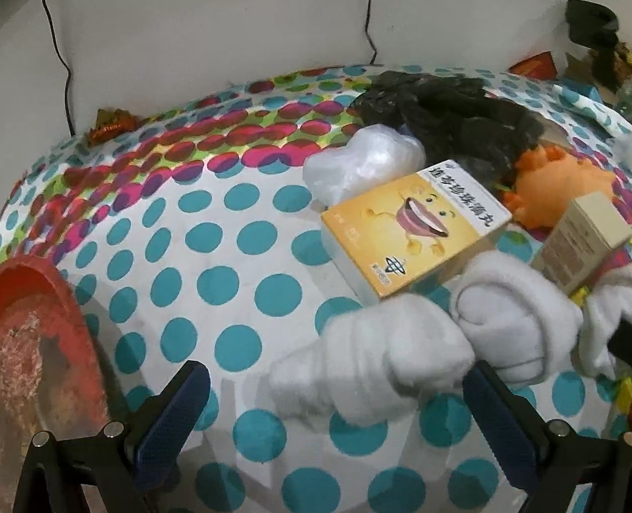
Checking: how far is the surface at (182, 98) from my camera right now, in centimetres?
The camera is 30.0 cm from the surface at (182, 98).

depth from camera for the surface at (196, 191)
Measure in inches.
I'd say 8.1 in.

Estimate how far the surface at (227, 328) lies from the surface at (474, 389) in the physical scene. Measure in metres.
Roughly 0.115 m.

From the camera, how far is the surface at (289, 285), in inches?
It's roughly 6.1 in from the lens.

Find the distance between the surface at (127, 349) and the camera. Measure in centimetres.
I'd estimate 14.3 cm.

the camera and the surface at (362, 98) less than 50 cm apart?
Yes.

